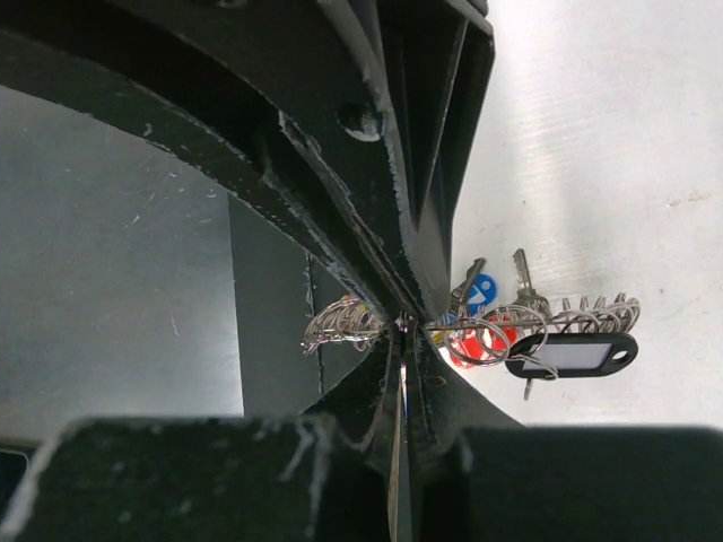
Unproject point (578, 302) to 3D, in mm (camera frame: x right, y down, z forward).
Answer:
(136, 19, 293)

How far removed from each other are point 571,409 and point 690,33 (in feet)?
0.805

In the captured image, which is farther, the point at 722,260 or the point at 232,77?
the point at 722,260

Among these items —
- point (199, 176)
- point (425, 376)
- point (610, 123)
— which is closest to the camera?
point (425, 376)

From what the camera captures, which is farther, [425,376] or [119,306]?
[119,306]

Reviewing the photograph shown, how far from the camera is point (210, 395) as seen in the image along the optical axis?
390 millimetres

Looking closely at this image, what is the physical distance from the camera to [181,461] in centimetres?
3.3

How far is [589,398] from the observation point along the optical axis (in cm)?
28.5

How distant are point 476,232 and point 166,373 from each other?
27.1 cm

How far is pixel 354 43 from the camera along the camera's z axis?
0.067 m

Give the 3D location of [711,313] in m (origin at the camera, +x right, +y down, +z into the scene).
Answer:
(0.204, 0.025, 0.264)

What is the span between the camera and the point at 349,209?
0.104 m

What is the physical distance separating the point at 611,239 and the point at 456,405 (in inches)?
9.98

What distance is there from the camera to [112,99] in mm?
79

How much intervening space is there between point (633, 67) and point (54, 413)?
0.530 m

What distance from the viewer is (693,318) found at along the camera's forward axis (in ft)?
0.878

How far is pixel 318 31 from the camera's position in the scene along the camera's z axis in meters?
0.062

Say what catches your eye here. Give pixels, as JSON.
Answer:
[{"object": "coils", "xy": [597, 312]}, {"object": "black plastic name tag", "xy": [571, 356]}]
